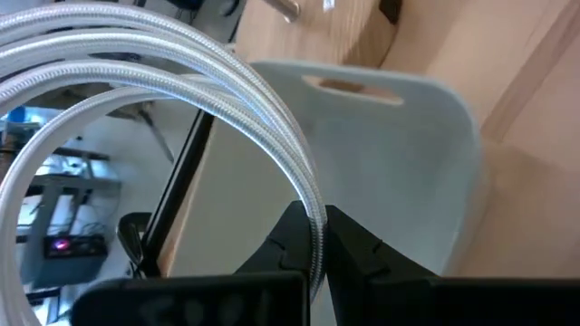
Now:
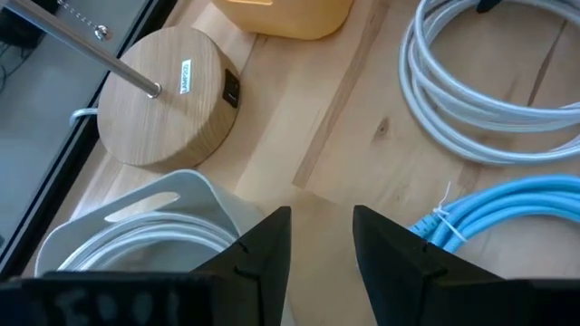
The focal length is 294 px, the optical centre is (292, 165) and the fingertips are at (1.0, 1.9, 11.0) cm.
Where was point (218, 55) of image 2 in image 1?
out of view
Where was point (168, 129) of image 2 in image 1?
[306, 55]
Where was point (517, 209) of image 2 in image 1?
out of view
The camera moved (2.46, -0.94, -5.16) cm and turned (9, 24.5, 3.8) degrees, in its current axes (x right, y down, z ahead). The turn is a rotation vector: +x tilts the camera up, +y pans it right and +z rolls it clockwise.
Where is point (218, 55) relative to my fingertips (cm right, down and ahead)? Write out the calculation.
In image 1: out of view, so can't triangulate
Estimated depth ≈ 25.4 cm
Right of the camera = (x - centre x) · depth / focal length = (218 - 292) · 25.4 / 294 = -6.4 cm
Down from the camera = (y - centre y) · depth / focal length = (55 - 165) · 25.4 / 294 = -9.5 cm
From the fingertips = (right, down, depth) - fingertips = (-6.4, -9.5, 25.4) - (1.0, 1.9, 11.0) = (-7.4, -11.4, 14.4) cm
Between the fingers? no
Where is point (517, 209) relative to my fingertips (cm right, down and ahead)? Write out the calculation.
In image 1: out of view, so can't triangulate
Estimated depth ≈ 17.0 cm
Right of the camera ≈ 13.2 cm
Down from the camera ≈ 2.6 cm
From the fingertips = (right, down, depth) - fingertips = (13.2, 2.6, 17.0) - (1.0, 1.9, 11.0) = (12.2, 0.7, 6.0) cm
Between the fingers? no
